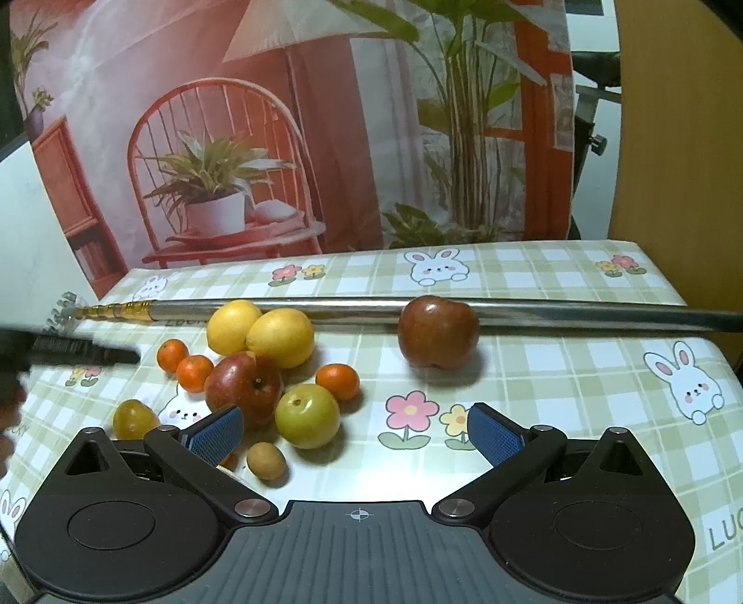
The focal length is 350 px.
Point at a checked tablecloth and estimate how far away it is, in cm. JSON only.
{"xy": [557, 381], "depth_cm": 25.2}
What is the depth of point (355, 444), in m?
0.250
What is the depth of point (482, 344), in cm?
30.1
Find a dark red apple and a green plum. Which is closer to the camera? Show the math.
Dark red apple: pixel (438, 332), depth ≈ 25.5 cm
Green plum: pixel (307, 416), depth ≈ 23.1 cm
Comparison: 23.1 < 25.5
Closer: green plum
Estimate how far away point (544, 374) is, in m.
0.261
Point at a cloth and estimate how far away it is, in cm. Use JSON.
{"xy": [93, 406], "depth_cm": 31.9}
